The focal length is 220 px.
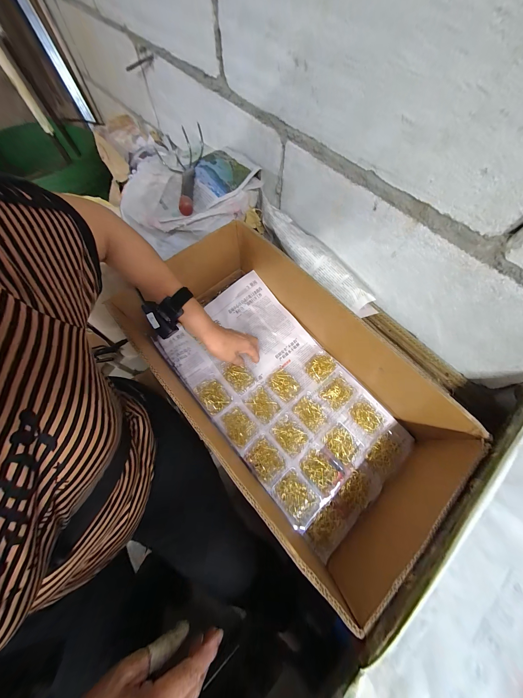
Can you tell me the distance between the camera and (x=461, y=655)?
0.763 feet

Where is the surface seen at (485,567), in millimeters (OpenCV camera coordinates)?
(261, 254, 260)

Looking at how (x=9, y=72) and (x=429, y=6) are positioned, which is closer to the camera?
(x=429, y=6)

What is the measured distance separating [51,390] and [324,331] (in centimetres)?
46.0

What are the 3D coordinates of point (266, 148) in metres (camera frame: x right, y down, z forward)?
(0.012, -0.437, 0.488)

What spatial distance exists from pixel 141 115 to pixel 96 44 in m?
0.22

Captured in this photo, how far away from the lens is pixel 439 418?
1.299 ft

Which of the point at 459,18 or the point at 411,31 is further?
the point at 411,31

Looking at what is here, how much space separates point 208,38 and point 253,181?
26.0 centimetres

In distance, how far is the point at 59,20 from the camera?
878mm

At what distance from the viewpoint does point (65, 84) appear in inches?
40.78

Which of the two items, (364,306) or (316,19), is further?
(364,306)

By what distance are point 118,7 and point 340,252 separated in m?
0.87

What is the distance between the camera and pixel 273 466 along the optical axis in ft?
1.42

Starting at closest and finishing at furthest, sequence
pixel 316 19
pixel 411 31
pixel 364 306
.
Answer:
1. pixel 411 31
2. pixel 316 19
3. pixel 364 306

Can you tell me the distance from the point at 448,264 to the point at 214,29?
606 mm

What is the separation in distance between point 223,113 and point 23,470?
743 millimetres

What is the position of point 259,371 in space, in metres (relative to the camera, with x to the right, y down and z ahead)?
(-0.004, 0.052, 0.513)

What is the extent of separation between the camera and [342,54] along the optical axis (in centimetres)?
30.9

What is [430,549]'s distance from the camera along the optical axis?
279 millimetres

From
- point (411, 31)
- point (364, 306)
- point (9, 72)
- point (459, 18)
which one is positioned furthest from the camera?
point (9, 72)

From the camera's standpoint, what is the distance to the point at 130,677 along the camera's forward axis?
0.677 ft

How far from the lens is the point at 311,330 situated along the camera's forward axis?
54.9 centimetres
